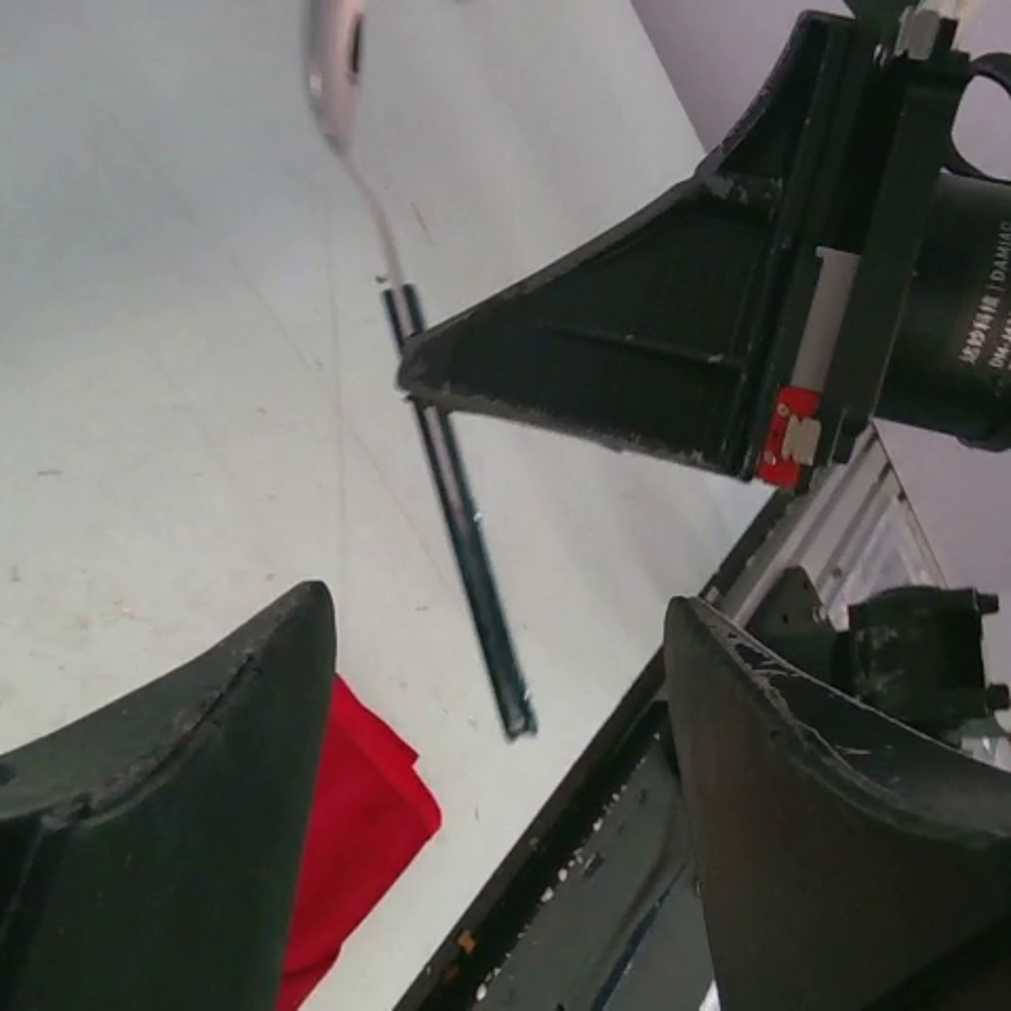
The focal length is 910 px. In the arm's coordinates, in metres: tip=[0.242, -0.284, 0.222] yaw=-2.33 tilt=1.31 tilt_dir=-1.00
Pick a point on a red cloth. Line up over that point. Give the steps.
Red cloth: pixel (373, 816)
Spot straight below the gripper: (71, 724)
Gap right in the image ≈ 0.110 m
Gap up in the image ≈ -0.029 m
Image right, in the arm's axes = (cos(yaw), sin(yaw)) = (cos(-2.33), sin(-2.33)) = (-0.688, -0.725)
Image up, in the arm's axes = (-sin(yaw), cos(yaw)) = (0.725, -0.688)
Move = gap right × image right + gap up × image up = 0.110 × (-0.688, -0.725) + (-0.029) × (0.725, -0.688) = (-0.097, -0.060) m
Target = tip + move = (0.242, -0.284) + (-0.097, -0.060) = (0.145, -0.344) m
Distance to move = √((-0.097)² + (-0.060)²) = 0.114 m
Lined up before the move (within 0.02 m)? 0.114 ≥ 0.02, so no
